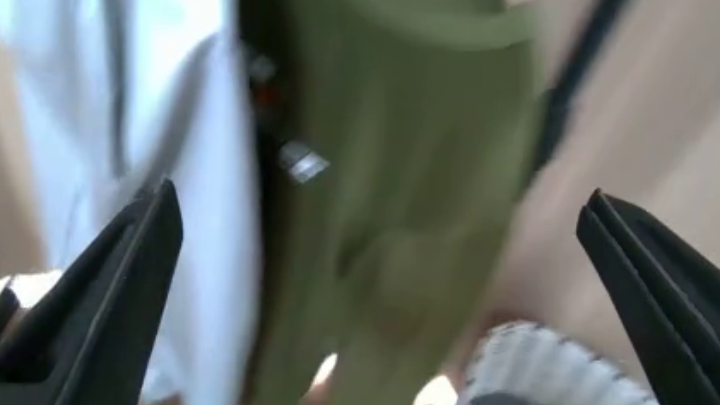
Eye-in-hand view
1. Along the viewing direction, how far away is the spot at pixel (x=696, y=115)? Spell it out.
six hundred fifteen millimetres
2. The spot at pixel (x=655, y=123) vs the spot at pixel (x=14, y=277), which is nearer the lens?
the spot at pixel (x=655, y=123)
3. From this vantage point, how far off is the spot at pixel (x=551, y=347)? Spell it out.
seven hundred thirty-nine millimetres
